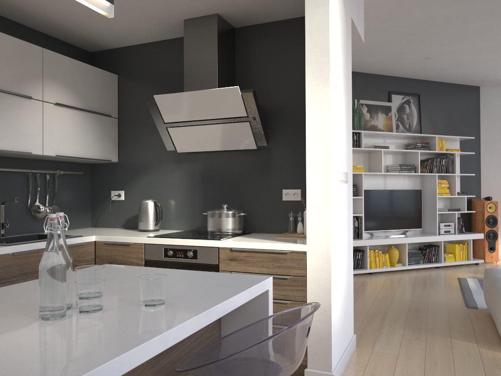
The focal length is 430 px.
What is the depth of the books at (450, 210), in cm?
703.6
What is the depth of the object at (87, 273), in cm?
118.9
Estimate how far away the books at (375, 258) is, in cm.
631.2
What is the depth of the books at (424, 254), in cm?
669.7
